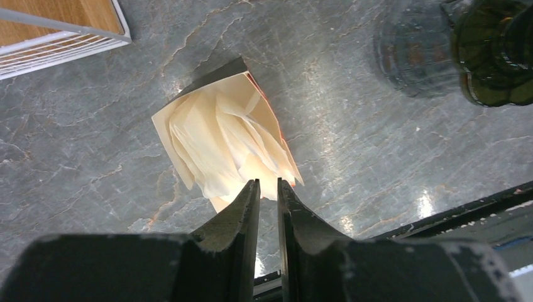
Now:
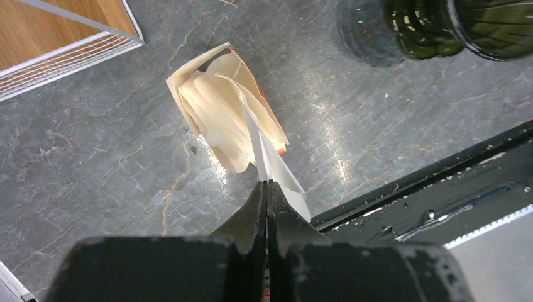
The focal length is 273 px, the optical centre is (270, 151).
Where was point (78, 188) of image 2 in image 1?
[37, 210]
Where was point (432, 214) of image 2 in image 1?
hidden
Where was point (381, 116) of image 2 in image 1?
[408, 151]
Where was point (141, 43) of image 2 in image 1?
[127, 41]
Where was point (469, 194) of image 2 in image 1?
[489, 241]
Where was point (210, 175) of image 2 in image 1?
[202, 205]
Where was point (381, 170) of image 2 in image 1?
[399, 211]
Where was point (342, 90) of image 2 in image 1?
[369, 119]
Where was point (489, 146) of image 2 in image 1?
[517, 191]
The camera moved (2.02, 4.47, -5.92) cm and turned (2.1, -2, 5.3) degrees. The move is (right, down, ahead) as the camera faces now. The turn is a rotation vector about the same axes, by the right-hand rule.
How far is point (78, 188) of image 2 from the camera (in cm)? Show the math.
Same point in image 1: (37, 210)
Lens distortion: small
Corrected for the turn = (37, 210) rotated by (-2.1, 2, -5.3) degrees = (58, 239)
Shift in y = 239 − 188 = 51 px
Pixels from centre = 239 − 151 = 88 px
Depth = (focal length × move down − pixels from centre × move ahead) ÷ shift = (273 × 4.47 − 88 × (-5.92)) ÷ 51 = (1220.31 − (-520.96)) ÷ 51 = 1741.27 ÷ 51 = 34.1 cm
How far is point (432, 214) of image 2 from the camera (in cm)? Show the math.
Same point in image 1: hidden, so can't triangulate
Estimated depth ≈ 42.1 cm
